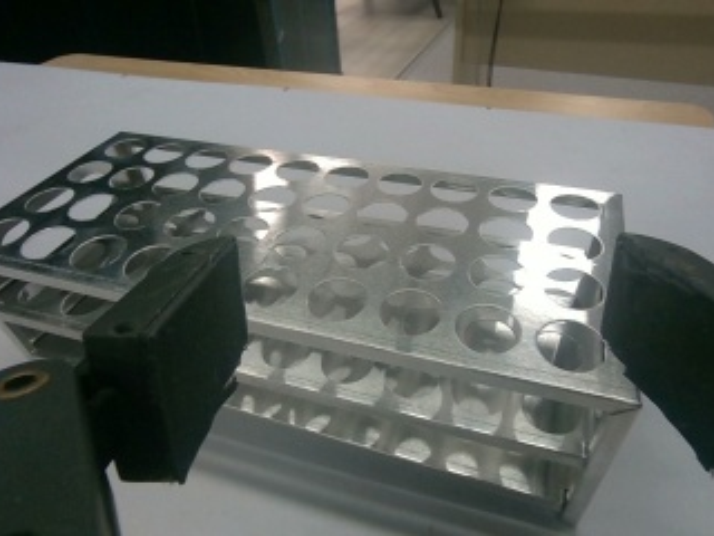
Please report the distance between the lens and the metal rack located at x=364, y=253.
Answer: ~6.6 inches.
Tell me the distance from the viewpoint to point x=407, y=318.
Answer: ~5.7 inches.
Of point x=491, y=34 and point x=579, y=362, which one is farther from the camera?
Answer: Point x=491, y=34.
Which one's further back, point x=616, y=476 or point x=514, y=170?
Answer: Point x=514, y=170.
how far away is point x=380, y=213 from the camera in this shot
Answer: ~7.5 inches.
